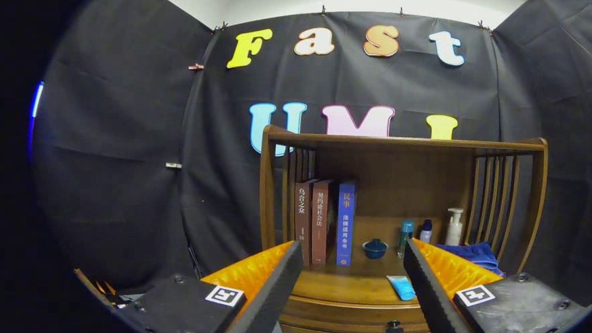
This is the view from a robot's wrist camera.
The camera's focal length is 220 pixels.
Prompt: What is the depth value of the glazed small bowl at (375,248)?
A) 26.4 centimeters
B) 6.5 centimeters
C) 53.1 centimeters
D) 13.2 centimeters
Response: C

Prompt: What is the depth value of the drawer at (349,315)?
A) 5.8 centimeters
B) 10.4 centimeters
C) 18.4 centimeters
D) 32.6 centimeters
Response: D

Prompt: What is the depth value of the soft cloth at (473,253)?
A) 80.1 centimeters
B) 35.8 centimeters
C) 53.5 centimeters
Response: B

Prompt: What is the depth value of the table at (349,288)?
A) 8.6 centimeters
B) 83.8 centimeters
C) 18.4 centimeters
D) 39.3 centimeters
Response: D

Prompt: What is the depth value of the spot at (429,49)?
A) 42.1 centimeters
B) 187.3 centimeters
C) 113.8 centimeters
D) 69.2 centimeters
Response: D

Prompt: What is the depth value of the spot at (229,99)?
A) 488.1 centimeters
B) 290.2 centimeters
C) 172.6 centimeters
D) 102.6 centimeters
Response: D

